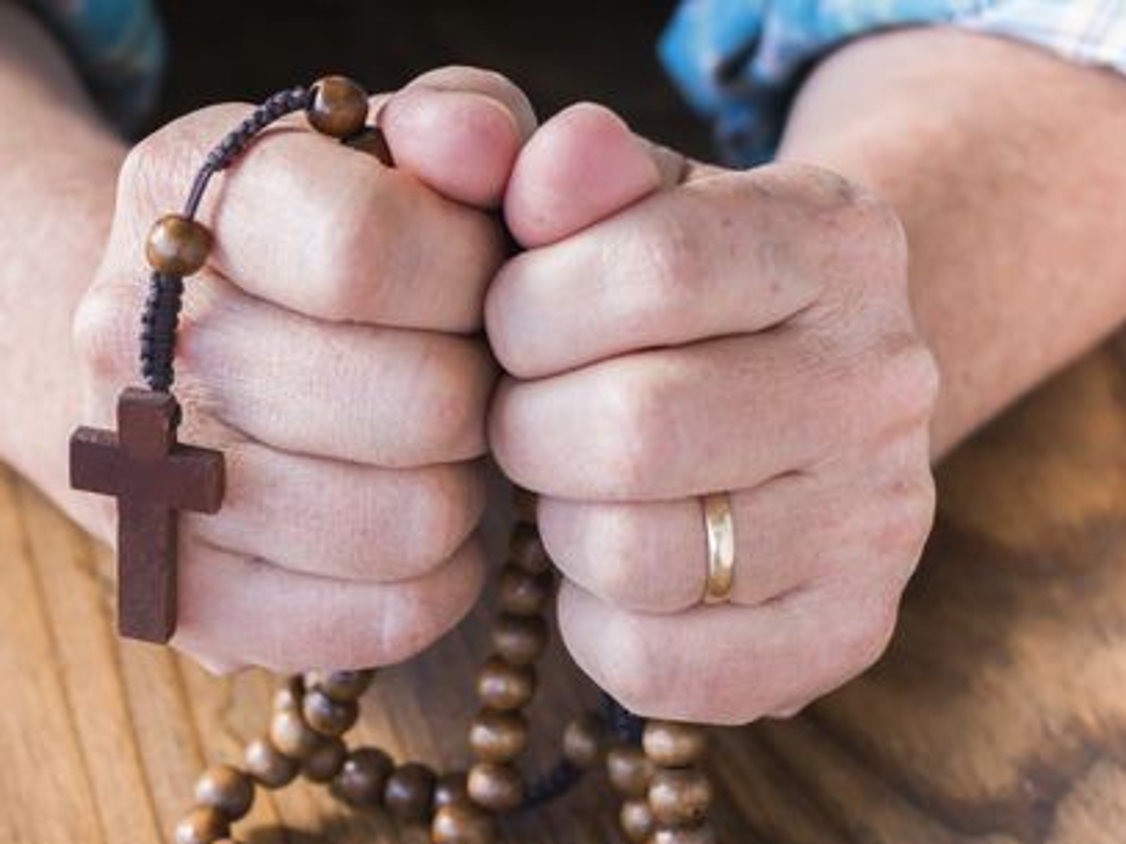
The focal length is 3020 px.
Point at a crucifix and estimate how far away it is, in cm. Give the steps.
Location: (148, 502)
Edge pixels: (139, 388), (153, 640)
Span in pixels = √((153 − 139)² + (640 − 388)²) = 252 px
True span ≈ 4.1 cm
Distance = focal length × true span ÷ span in pixels = 3020 × 4.1 ÷ 252 = 49.1 cm
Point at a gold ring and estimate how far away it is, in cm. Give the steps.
Location: (717, 546)
Edge pixels: (715, 604), (720, 491)
Span in pixels = √((720 − 715)² + (604 − 491)²) = 113 px
True span ≈ 1.8 cm
Distance = focal length × true span ÷ span in pixels = 3020 × 1.8 ÷ 113 = 48.1 cm
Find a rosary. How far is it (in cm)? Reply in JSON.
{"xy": [330, 701], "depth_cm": 52.4}
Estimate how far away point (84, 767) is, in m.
0.54
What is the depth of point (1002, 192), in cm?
58.5
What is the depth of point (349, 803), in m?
0.54
